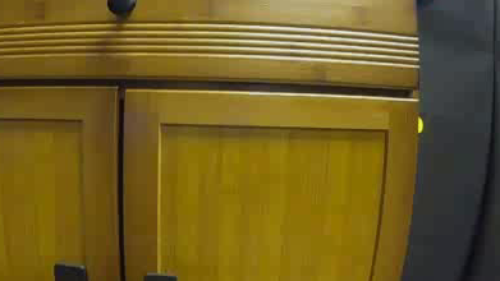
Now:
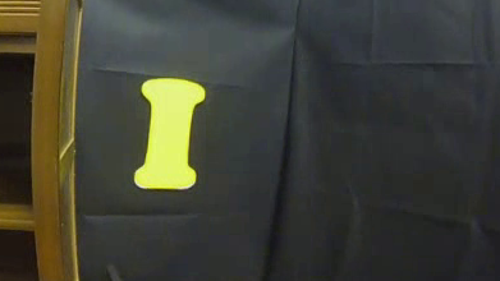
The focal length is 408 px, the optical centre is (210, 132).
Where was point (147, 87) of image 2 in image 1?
hidden
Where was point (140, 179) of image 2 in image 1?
hidden
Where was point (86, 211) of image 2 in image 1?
hidden
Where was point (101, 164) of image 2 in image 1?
hidden
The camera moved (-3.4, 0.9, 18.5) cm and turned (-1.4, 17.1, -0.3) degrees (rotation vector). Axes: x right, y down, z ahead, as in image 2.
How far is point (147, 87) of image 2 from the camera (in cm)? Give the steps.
Match in image 1: hidden, so can't triangulate
Depth ≈ 58.2 cm
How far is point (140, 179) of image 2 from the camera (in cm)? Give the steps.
Match in image 1: hidden, so can't triangulate
Depth ≈ 58.3 cm
